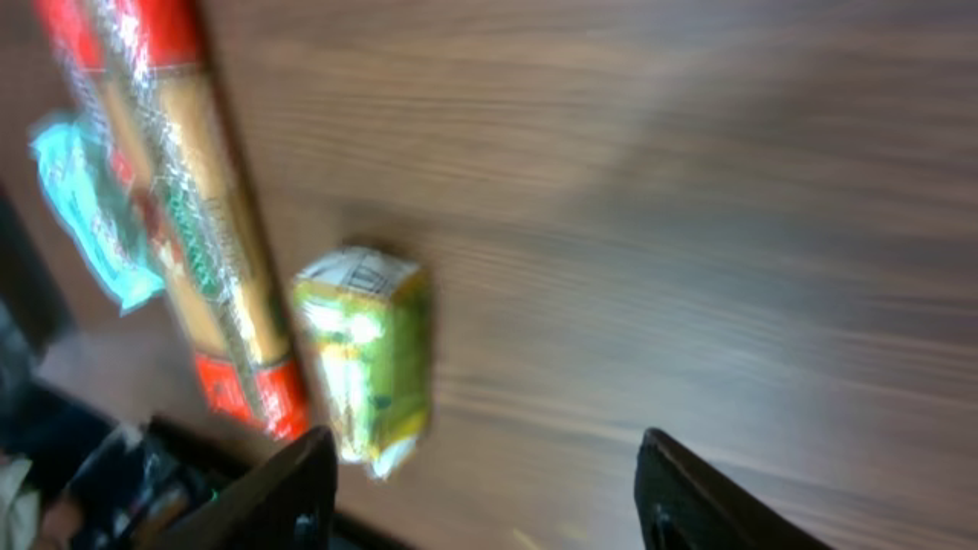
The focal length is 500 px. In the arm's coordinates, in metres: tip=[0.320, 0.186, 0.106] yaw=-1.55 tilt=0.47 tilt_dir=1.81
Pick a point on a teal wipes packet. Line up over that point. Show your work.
Teal wipes packet: at (89, 203)
Going straight down, the gripper lands at: (626, 224)
Gap right in the picture ≈ -0.327 m
Gap up in the picture ≈ -0.041 m, ignoring height (the point only appears above the landing spot because of the viewpoint)
Picture right, in the arm's axes = (cos(yaw), sin(yaw)) = (cos(-1.55), sin(-1.55)) = (0.021, -1.000)
Picture up, in the arm's axes = (-sin(yaw), cos(yaw)) = (1.000, 0.021)
Move = gap right * picture right + gap up * picture up = -0.327 * (0.021, -1.000) + (-0.041) * (1.000, 0.021) = (-0.048, 0.326) m
Goal = tip + move = (0.320, 0.186) + (-0.048, 0.326) = (0.272, 0.512) m
Distance to move = sqrt((-0.048)^2 + 0.326^2) = 0.330 m
Lined up before the move (within 0.02 m)? 0.330 >= 0.02, so no
